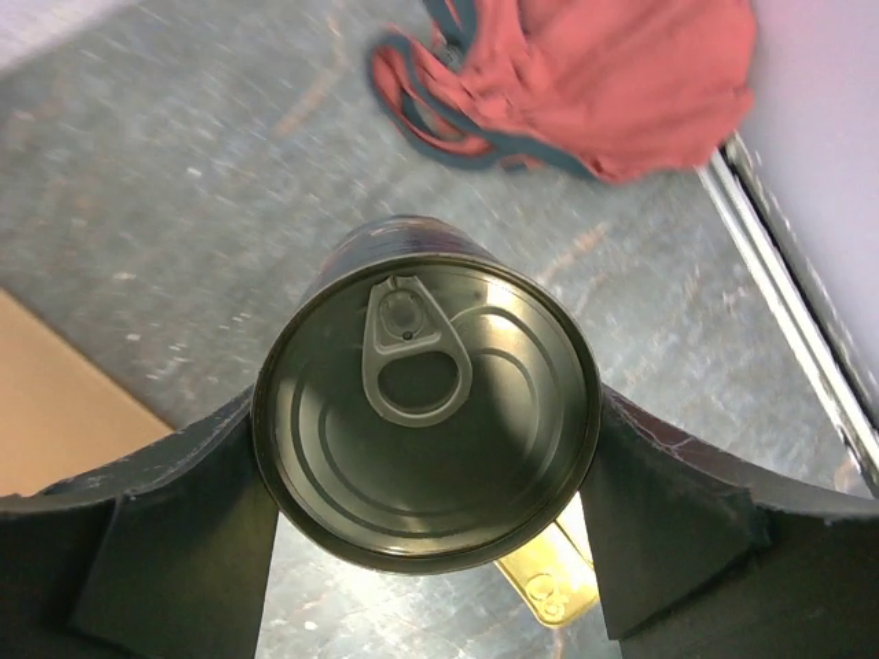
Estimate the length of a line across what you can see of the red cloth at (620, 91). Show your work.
Real span ≈ 24.4 cm
Opposite edges: (429, 91), (750, 91)
Span in the image = 750 - 429 = 321 px
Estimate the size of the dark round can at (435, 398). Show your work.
Real span ≈ 7.4 cm
Opposite edges: (333, 552), (518, 275)
Span in the image = √((518 - 333)² + (552 - 275)²) = 333 px
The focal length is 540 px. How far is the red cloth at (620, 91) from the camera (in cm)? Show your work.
Distance from the camera = focal length · real span / span in the image = 540 · 24.4 / 321 = 41.0 cm
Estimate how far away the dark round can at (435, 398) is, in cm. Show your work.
Distance from the camera = focal length · real span / span in the image = 540 · 7.4 / 333 = 12.0 cm
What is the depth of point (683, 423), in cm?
43.8
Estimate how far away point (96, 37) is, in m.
0.461
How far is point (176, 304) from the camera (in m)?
0.458
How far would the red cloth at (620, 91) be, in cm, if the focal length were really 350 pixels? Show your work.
Distance from the camera = focal length · real span / span in the image = 350 · 24.4 / 321 = 26.6 cm
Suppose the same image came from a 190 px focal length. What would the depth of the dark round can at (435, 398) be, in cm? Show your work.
Distance from the camera = focal length · real span / span in the image = 190 · 7.4 / 333 = 4.2 cm
